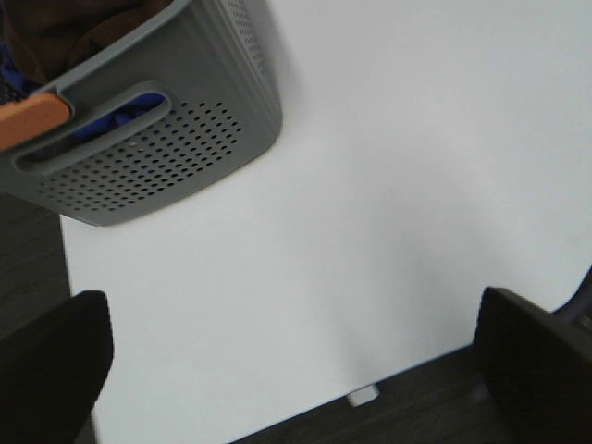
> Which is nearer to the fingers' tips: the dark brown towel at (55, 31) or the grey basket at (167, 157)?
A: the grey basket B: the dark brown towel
A
